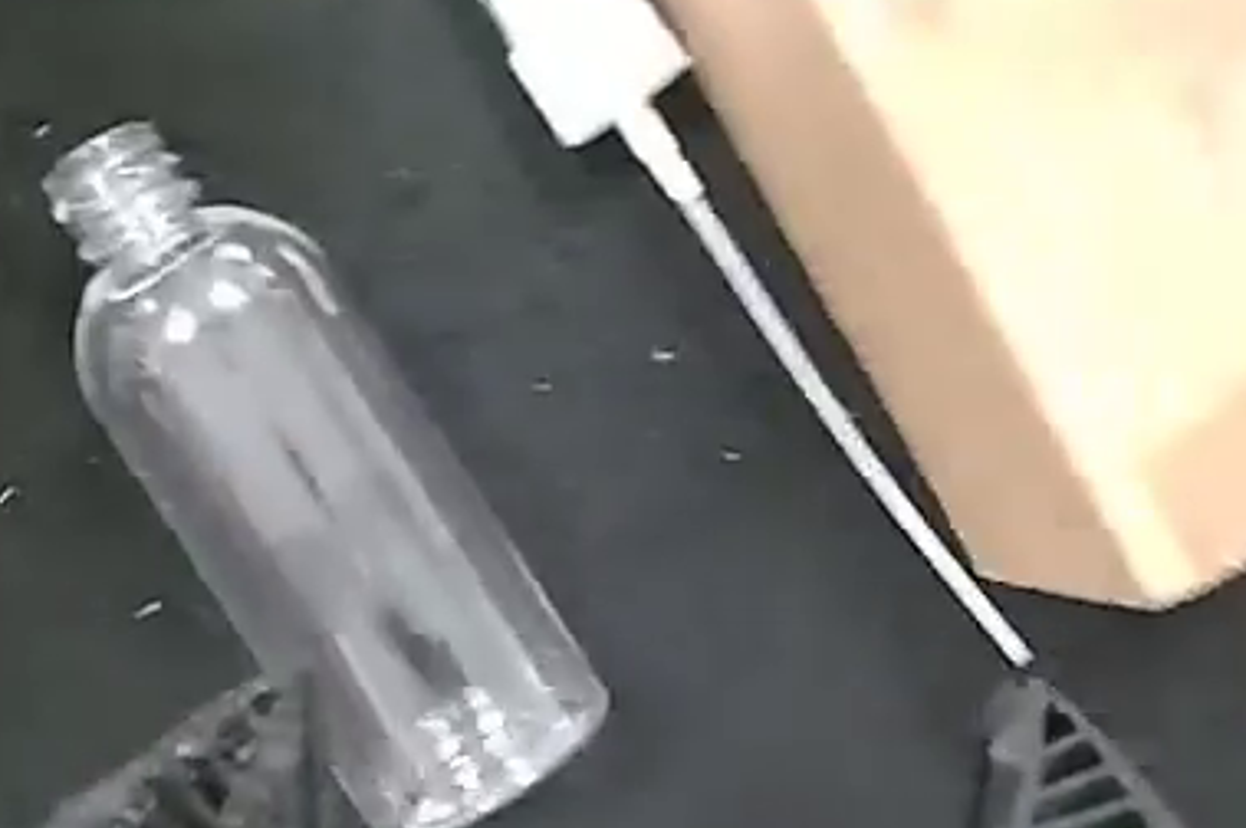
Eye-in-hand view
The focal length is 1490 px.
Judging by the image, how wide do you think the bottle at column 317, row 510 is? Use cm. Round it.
Close to 4 centimeters.
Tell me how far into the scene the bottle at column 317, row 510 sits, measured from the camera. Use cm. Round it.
The camera is 21 centimeters from the bottle at column 317, row 510.
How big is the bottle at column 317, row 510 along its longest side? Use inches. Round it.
Best guess, 4 inches.
